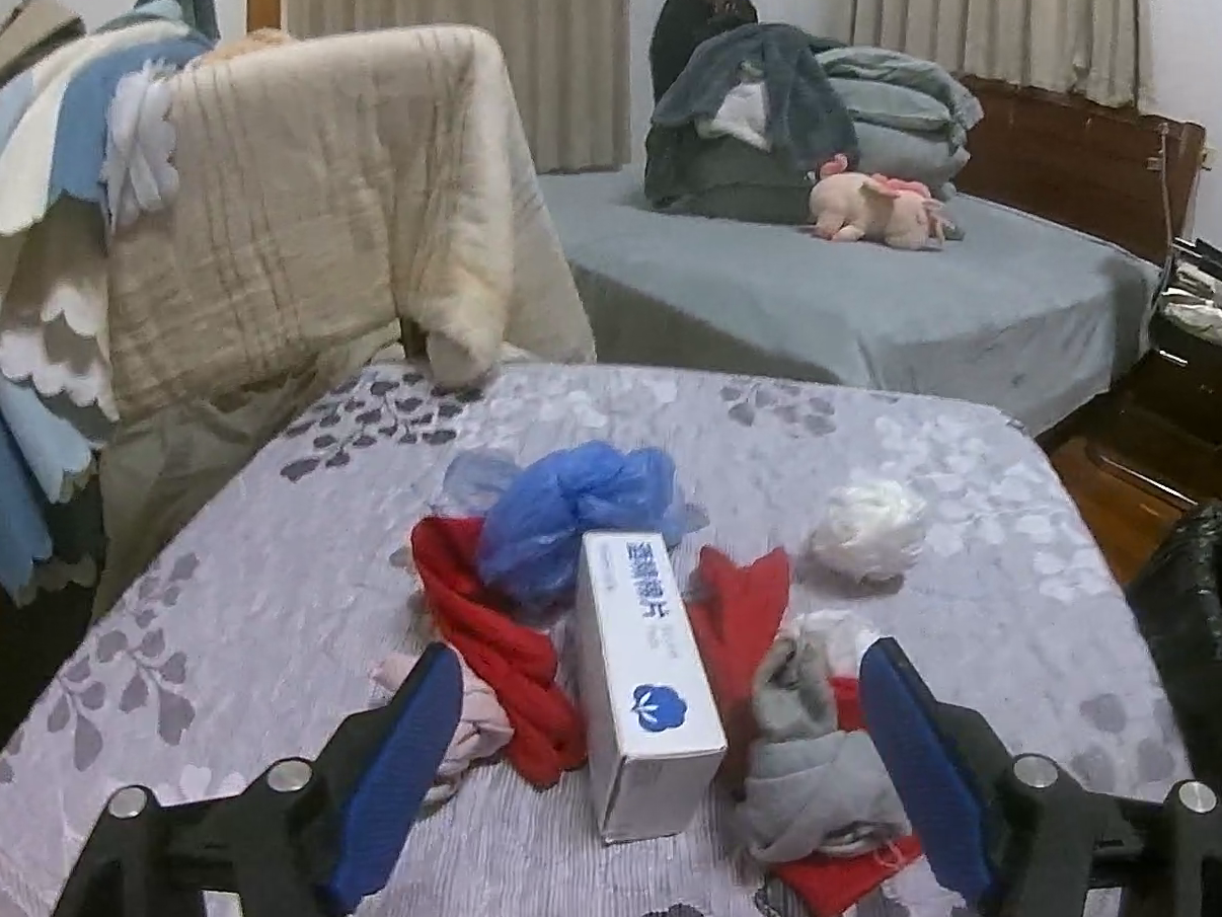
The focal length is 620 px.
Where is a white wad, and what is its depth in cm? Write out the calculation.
Location: (867, 525)
Opposite edges: (846, 582), (892, 479)
Size in the image = sqrt((892 - 846)**2 + (582 - 479)**2) = 113 px
Physical size ~ 5.6 cm
Distance from the camera = focal length * physical size / size in the image = 620 * 5.6 / 113 = 30.7 cm
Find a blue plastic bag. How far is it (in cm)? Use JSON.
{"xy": [575, 516], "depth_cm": 25.2}
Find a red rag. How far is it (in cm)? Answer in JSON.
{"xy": [499, 661], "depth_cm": 22.6}
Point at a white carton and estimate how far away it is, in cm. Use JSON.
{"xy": [644, 673], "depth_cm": 18.7}
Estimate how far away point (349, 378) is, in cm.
49.1
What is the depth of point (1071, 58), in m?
1.586
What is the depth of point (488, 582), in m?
0.259
